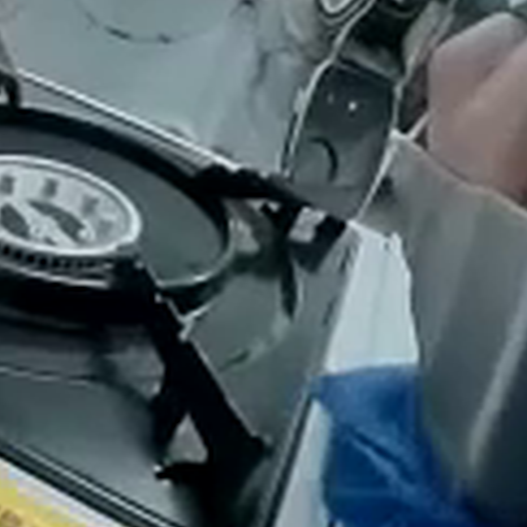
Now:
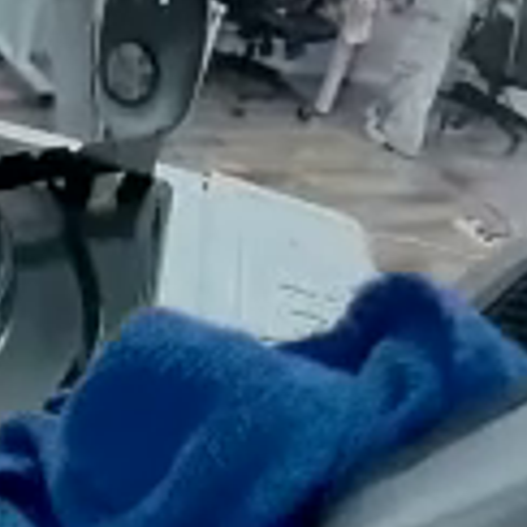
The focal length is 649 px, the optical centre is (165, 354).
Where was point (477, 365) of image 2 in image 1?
moved
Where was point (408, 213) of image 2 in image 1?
out of view
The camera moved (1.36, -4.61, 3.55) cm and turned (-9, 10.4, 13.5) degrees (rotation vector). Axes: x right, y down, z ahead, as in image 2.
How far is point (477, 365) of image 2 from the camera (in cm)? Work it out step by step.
In image 1: it moved, so can't triangulate
Depth ≈ 8.9 cm
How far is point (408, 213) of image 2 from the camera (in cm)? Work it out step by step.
In image 1: out of view, so can't triangulate
Depth ≈ 231.7 cm
